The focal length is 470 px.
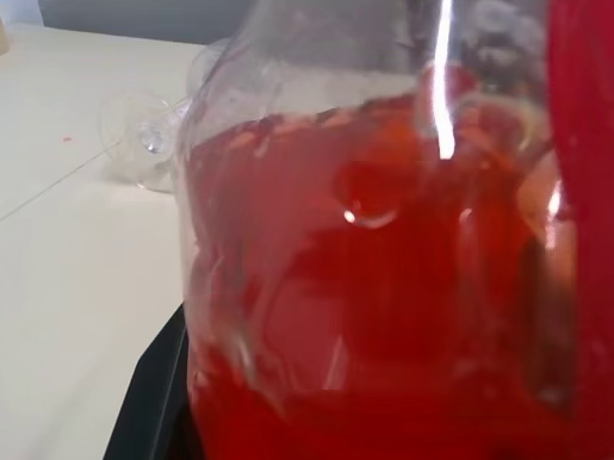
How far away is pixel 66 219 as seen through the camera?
27.5 cm

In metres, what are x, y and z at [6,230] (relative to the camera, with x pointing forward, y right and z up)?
(0.264, -0.176, 0.000)

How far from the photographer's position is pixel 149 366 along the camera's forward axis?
70mm

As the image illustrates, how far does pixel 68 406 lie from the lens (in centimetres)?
17.4

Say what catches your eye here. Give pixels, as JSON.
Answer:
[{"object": "drink", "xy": [383, 327]}]

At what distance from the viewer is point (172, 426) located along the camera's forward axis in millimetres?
63

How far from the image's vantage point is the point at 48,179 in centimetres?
31.1

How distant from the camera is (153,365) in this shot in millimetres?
70

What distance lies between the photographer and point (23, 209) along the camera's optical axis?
282mm

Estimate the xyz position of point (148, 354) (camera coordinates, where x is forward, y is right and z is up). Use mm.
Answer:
(73, -25, -20)

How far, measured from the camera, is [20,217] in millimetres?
275
